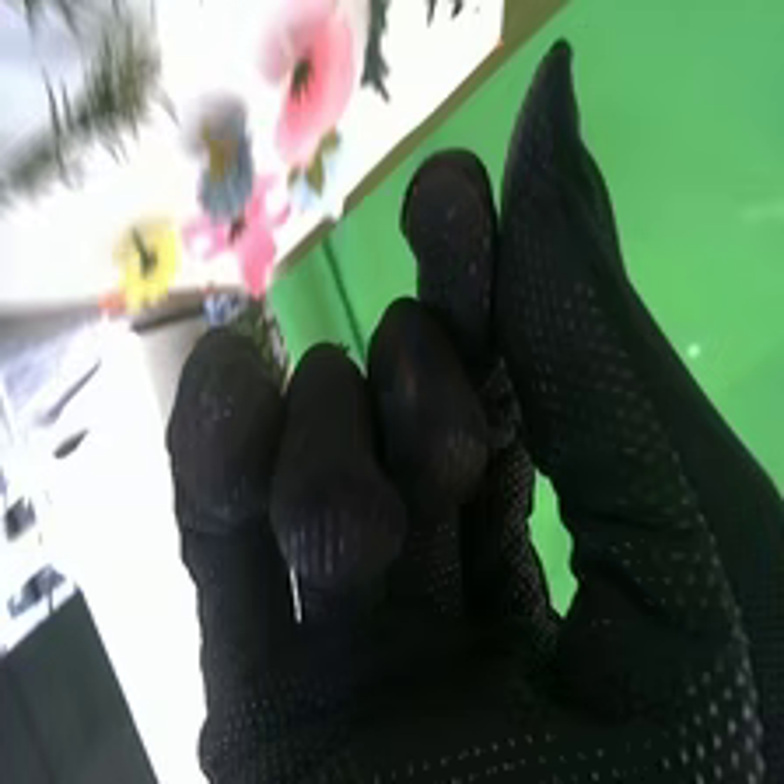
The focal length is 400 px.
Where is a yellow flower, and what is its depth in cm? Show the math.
Pixel: (148, 257)
Opposite edges: (120, 266), (176, 266)
Span in the image = 176 - 120 = 56 px
Physical span: about 3.4 cm
Depth = focal length * physical span / span in the image = 400 * 3.4 / 56 = 24.3 cm
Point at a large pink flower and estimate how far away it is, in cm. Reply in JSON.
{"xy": [309, 50], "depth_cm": 20.1}
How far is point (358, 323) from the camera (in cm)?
135.7
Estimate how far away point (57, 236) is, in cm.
19.8
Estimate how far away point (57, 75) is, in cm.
13.4
